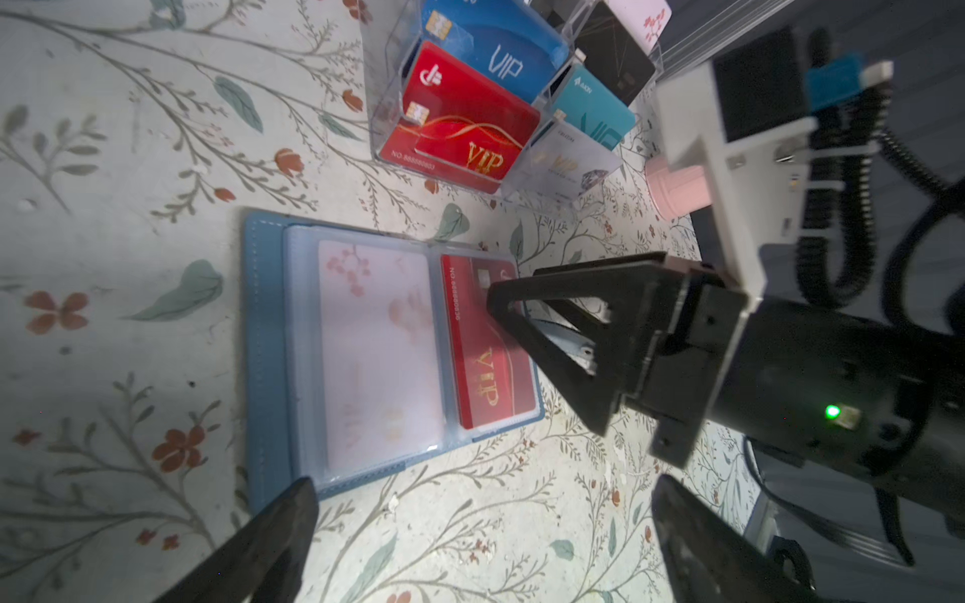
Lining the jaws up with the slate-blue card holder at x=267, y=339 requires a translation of 3.2 inches left and 0.7 inches up.
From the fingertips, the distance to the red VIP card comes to 3.6 inches.
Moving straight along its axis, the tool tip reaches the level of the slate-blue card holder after 2.0 inches.
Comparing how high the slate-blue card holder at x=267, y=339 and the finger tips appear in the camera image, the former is higher.
